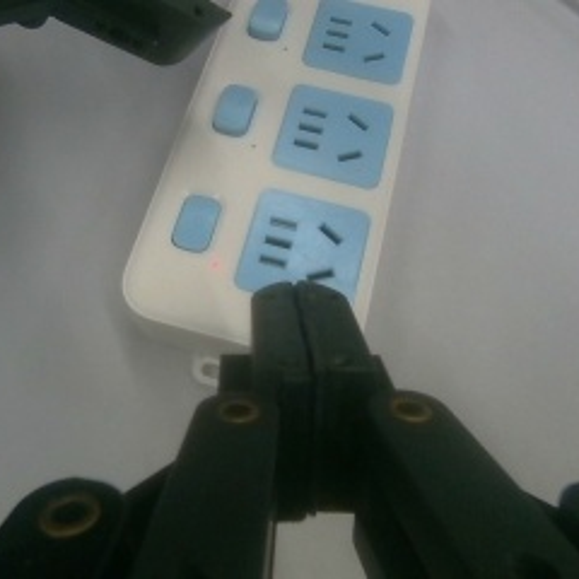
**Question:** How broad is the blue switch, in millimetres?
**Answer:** 12

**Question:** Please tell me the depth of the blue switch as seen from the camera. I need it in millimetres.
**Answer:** 155

